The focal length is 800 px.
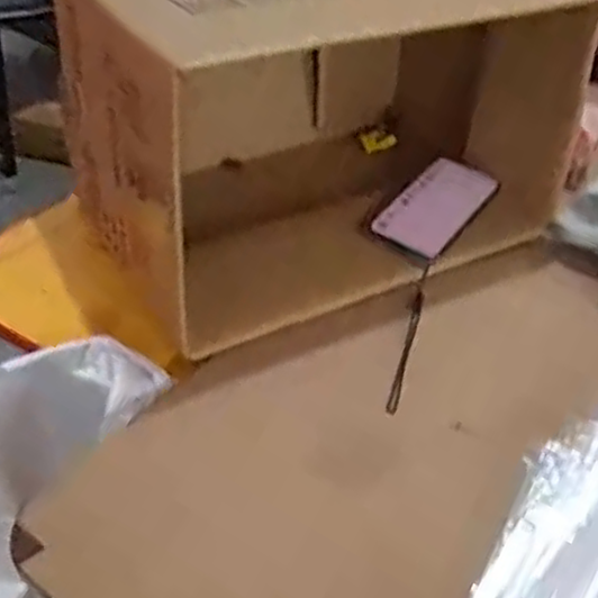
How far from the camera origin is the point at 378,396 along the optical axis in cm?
64.8

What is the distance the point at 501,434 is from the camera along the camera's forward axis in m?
0.622

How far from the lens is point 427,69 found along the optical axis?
3.062 ft

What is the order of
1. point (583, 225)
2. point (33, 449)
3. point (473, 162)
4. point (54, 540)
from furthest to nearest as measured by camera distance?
point (473, 162) > point (583, 225) > point (33, 449) > point (54, 540)

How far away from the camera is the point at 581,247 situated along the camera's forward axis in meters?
0.783

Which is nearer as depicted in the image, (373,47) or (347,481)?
(347,481)

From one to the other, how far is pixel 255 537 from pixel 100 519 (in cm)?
11.0

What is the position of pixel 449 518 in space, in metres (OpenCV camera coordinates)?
(0.111, 0.163, 0.598)

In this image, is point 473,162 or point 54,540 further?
point 473,162

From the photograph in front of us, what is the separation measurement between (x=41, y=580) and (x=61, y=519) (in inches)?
1.50

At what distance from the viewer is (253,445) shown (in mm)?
604

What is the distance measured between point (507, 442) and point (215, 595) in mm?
243

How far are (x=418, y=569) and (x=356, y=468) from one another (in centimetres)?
8.4

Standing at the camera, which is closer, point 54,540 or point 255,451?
point 54,540

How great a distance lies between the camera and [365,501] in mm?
605

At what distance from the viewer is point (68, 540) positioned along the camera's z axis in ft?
1.788

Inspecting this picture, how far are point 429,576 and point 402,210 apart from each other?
0.352 m

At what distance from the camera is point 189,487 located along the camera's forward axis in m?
0.581

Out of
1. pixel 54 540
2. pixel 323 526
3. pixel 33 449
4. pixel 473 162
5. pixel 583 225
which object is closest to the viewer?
pixel 54 540

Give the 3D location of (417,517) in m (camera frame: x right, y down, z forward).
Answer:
(0.088, 0.162, 0.601)

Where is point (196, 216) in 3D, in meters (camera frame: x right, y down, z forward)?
(-0.095, -0.076, 0.745)

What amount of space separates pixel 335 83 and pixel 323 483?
50.6 cm

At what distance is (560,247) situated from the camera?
80.9 centimetres
